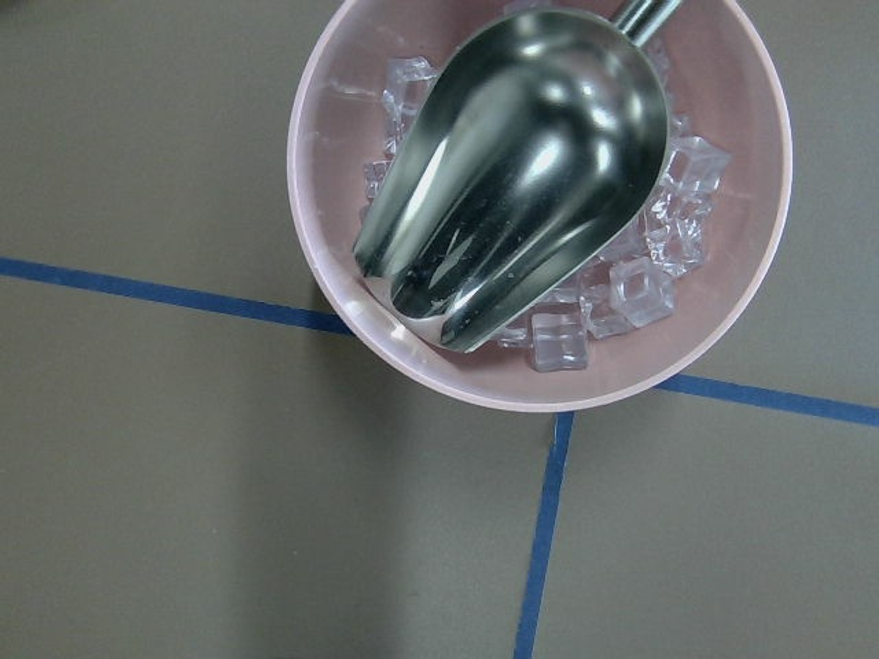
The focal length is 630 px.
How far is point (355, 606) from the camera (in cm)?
35.2
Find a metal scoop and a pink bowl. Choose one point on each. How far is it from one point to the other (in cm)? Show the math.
Metal scoop: at (521, 165), depth ≈ 26.3 cm
Pink bowl: at (344, 110), depth ≈ 28.5 cm
Gap in the image plane ≈ 8.3 cm
Depth gap = 28.5 − 26.3 = 2.2 cm
Total distance = √(gap in the image plane² + depth gap²) = √(8.3² + 2.2²) = 8.6 cm
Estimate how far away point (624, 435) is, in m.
0.349
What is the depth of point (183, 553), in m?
0.355
